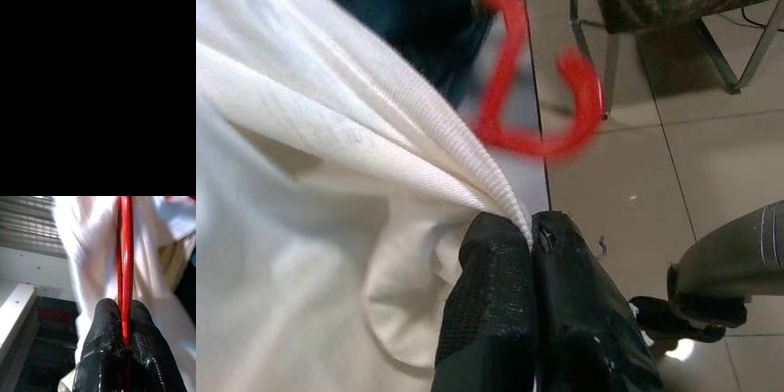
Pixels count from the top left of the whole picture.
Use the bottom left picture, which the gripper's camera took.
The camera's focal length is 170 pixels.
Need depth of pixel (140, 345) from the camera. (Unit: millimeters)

62 mm.

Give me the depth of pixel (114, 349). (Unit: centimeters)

5.8 cm.

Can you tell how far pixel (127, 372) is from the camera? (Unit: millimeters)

61 mm.

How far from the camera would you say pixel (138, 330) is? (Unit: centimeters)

6.7 cm.

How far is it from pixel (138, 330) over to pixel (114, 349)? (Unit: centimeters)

1.5 cm.

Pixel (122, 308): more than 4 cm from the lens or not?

Yes.

